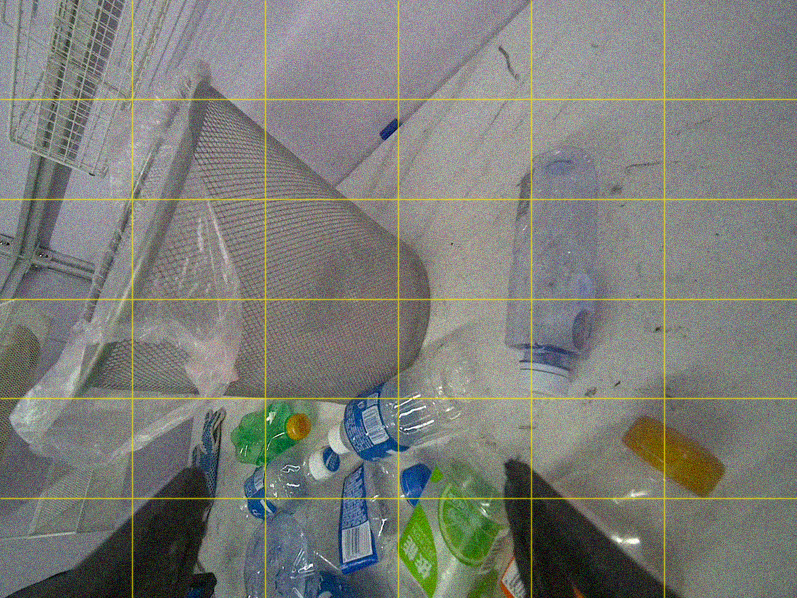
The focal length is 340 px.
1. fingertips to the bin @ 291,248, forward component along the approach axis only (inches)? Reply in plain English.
About 6.9 inches, forward only.
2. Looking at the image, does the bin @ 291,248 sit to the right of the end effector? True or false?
false
